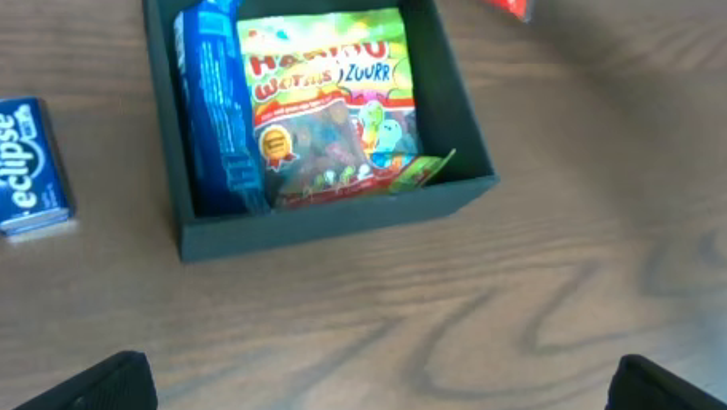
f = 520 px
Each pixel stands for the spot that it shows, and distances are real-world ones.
The direct distance between the spot at 608,21 and the spot at 203,86 works out to 0.461 m.
The direct distance between the spot at 88,63 and the spot at 362,244 works out to 0.232 m.
The direct distance between the spot at 451,286 and the spot at 243,91 works out to 0.207 m.
The distance between the lens and the spot at 243,91 is 0.350 m.
The front-to-back separation from the spot at 203,86 back to the spot at 608,21 is 0.230 m.
The range from the camera to the spot at 88,63 is 0.364 m.
Measured from the camera, the spot at 362,244 is 0.382 m away.
The spot at 463,248 sits 0.408 m from the camera.
